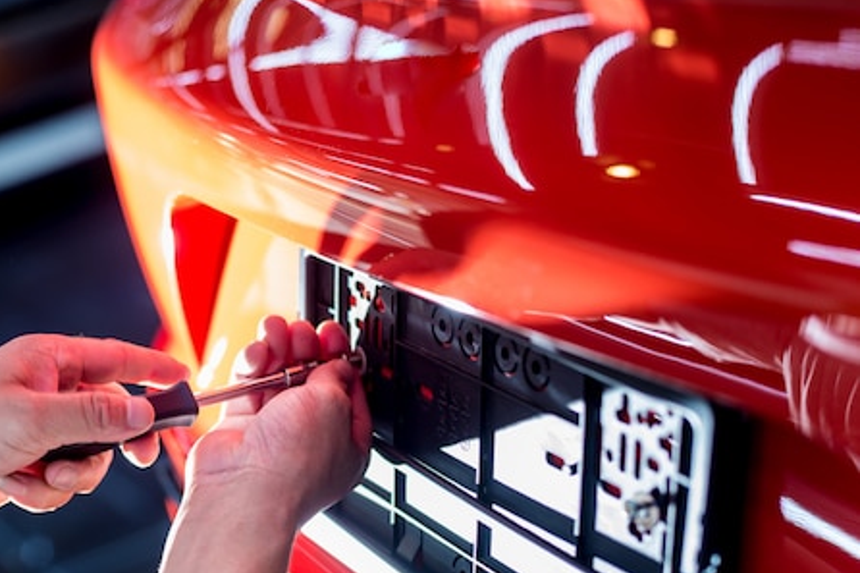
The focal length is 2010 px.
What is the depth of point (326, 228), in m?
1.02
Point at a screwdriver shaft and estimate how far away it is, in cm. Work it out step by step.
Location: (267, 382)
Edge pixels: (197, 400), (363, 357)
Apparent span = √((363 − 197)² + (400 − 357)²) = 171 px
True span ≈ 9.7 cm
Distance from the camera = focal length × true span ÷ apparent span = 2010 × 9.7 ÷ 171 = 114.0 cm
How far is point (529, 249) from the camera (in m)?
0.93
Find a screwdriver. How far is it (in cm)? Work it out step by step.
Location: (189, 404)
Edge pixels: (43, 458), (359, 350)
Apparent span = √((359 − 43)² + (458 − 350)²) = 334 px
True span ≈ 19.7 cm
Distance from the camera = focal length × true span ÷ apparent span = 2010 × 19.7 ÷ 334 = 118.6 cm
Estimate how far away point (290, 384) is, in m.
1.13
